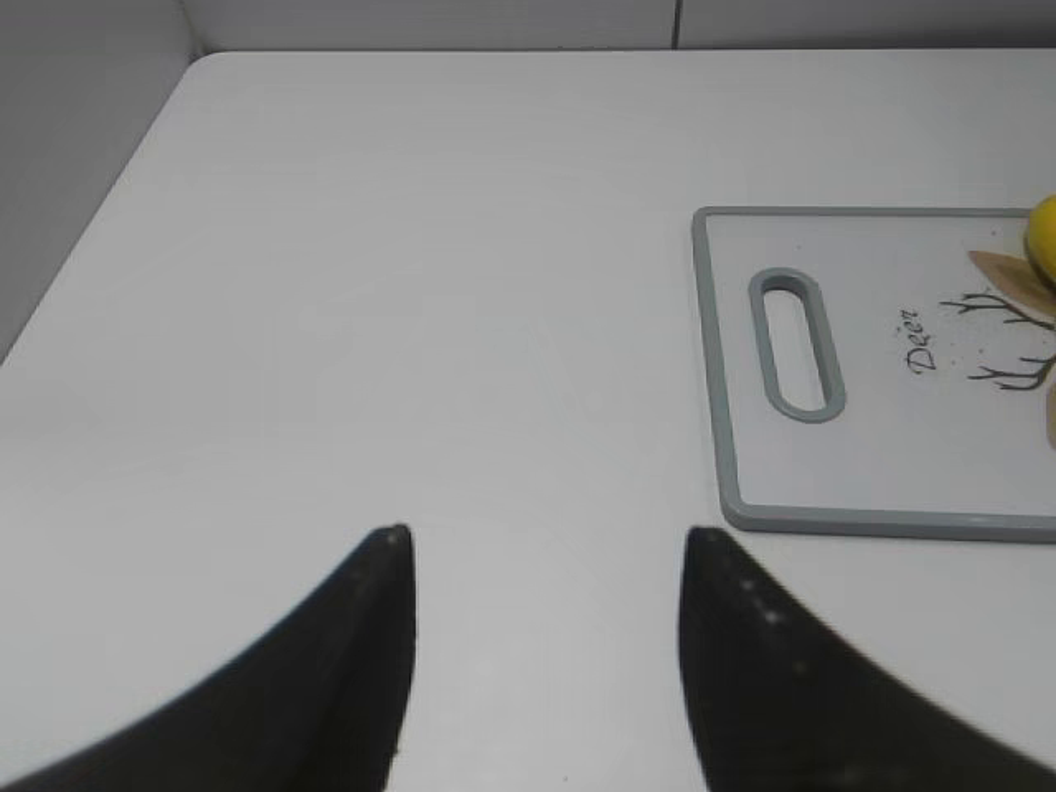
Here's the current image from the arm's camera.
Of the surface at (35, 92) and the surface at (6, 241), the surface at (35, 92) is higher.
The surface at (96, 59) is 2.7 in above the table.
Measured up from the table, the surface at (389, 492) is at 0.0 in.
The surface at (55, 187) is 1.4 in above the table.
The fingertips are 8.9 in off the table.
